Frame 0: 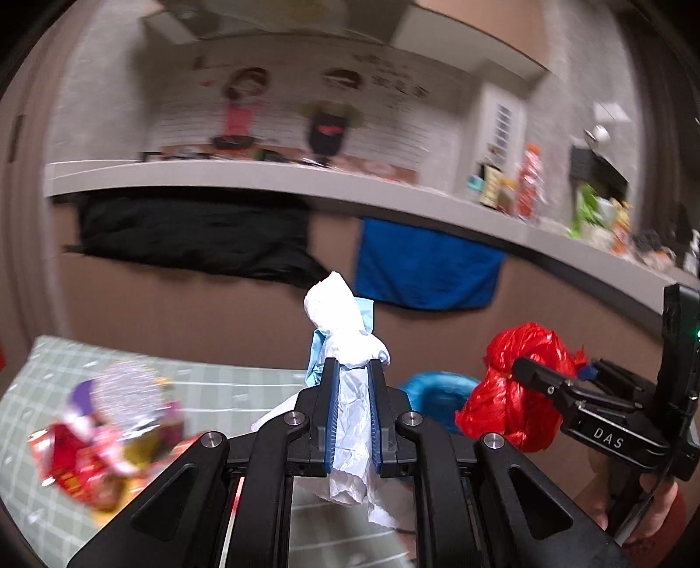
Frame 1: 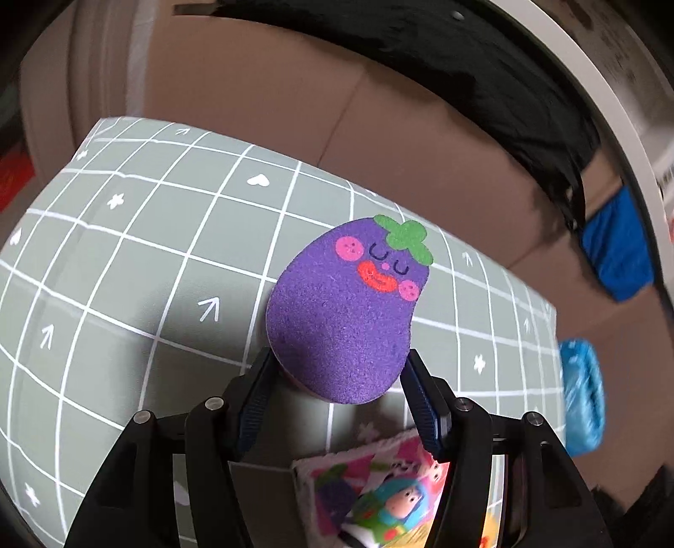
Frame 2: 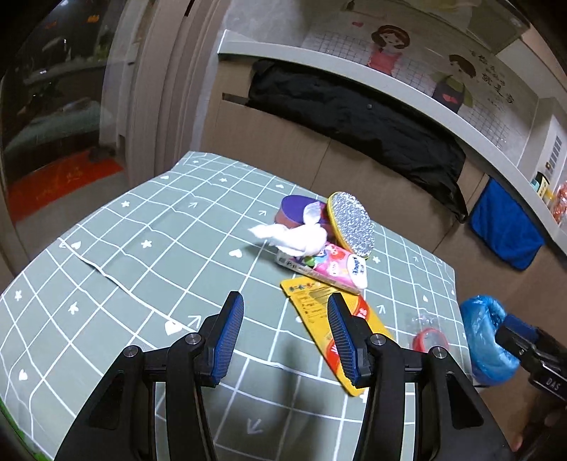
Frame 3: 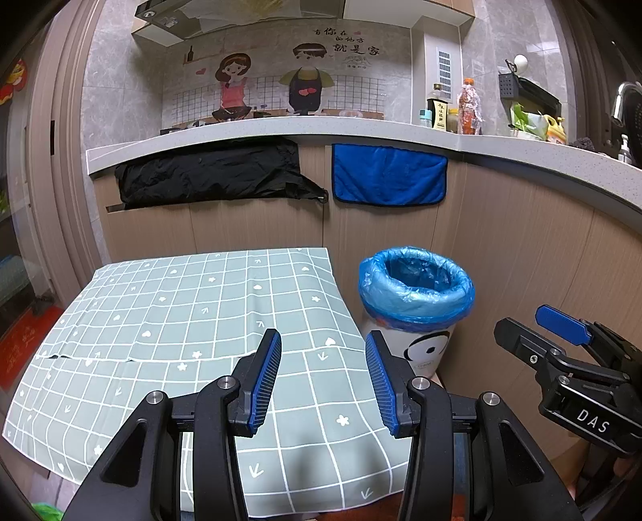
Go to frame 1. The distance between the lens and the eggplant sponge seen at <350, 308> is 4.4 inches.
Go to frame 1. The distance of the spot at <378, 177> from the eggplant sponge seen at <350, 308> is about 14.7 inches.
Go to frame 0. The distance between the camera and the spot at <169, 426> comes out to 8.8 inches.
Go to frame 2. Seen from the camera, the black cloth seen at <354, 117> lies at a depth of 19.5 inches.
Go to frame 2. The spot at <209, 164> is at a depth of 16.0 inches.
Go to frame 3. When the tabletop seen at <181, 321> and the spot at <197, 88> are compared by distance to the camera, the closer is the tabletop seen at <181, 321>.
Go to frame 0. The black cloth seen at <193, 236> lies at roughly 18.8 inches from the camera.
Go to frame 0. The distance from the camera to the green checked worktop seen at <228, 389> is 13.9 inches.
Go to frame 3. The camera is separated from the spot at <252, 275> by 18.7 inches.
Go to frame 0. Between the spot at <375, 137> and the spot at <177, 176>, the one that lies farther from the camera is the spot at <375, 137>.
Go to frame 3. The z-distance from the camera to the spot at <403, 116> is 40.6 inches.
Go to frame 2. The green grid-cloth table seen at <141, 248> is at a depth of 8.0 inches.
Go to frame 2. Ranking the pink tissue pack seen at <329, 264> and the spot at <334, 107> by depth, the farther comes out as the spot at <334, 107>.
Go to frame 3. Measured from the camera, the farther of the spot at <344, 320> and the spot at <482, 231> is the spot at <482, 231>.
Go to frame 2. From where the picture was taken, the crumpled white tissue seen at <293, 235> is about 9.3 inches away.
